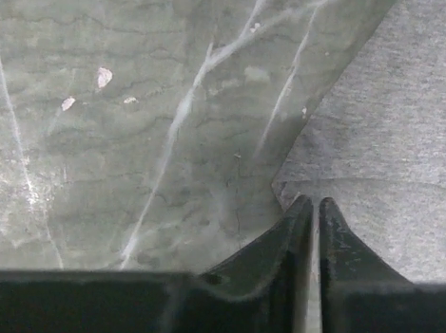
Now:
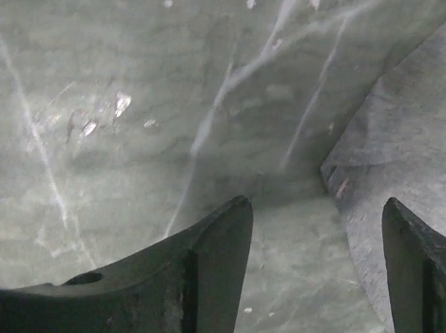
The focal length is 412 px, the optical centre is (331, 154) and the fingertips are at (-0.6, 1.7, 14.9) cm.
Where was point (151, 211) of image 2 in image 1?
[126, 195]
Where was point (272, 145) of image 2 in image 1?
[249, 127]
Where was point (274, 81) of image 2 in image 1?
[252, 62]
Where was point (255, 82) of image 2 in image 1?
[234, 62]
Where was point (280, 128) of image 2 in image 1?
[256, 110]
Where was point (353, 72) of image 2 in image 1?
[323, 58]
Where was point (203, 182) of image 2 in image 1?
[180, 165]
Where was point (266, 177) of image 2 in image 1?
[243, 160]
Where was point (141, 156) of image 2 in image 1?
[118, 134]
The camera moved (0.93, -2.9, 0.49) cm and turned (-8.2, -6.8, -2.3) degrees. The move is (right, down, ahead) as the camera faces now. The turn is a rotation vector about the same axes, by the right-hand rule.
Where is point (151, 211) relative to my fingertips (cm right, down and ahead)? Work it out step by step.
Match in image 1: (126, 195)
Lens distortion: small
Corrected for the turn = (126, 195) rotated by (8.2, 6.8, 2.3) degrees = (184, 128)
Shift in y = 128 - 211 = -83 px
Pixels from centre = 128 - 154 = -26 px
Depth = (focal length × move down - pixels from centre × move ahead) / shift = (412 × (-2.9) - (-26) × 0.49) / (-83) = (-1194.8 - (-12.74)) / (-83) = -1182.06 / (-83) = 14.2 cm
Right of the camera = (x - centre x) × depth / focal length = (151 - 331) × 14.2 / 412 = -6.2 cm
Down from the camera = (y - centre y) × depth / focal length = (211 - 154) × 14.2 / 412 = 2.0 cm
Offset = (right, down, depth) - fingertips = (-6.2, 2.0, 14.2) - (-0.6, 1.7, 14.9) = (-5.6, 0.3, -0.7) cm
Would the fingertips close on that exact spot? no
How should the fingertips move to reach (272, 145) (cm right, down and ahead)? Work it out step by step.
Match in image 1: (249, 127)
Lens distortion: small
Corrected for the turn = (249, 127) rotated by (8.2, 6.8, 2.3) degrees = (300, 65)
Shift in y = 65 - 145 = -80 px
Pixels from centre = 65 - 154 = -89 px
Depth = (focal length × move down - pixels from centre × move ahead) / shift = (412 × (-2.9) - (-89) × 0.49) / (-80) = (-1194.8 - (-43.61)) / (-80) = -1151.19 / (-80) = 14.4 cm
Right of the camera = (x - centre x) × depth / focal length = (272 - 331) × 14.4 / 412 = -2.1 cm
Down from the camera = (y - centre y) × depth / focal length = (145 - 154) × 14.4 / 412 = -0.3 cm
Offset = (right, down, depth) - fingertips = (-2.1, -0.3, 14.4) - (-0.6, 1.7, 14.9) = (-1.5, -2.0, -0.5) cm
Would the fingertips close on that exact spot? maybe
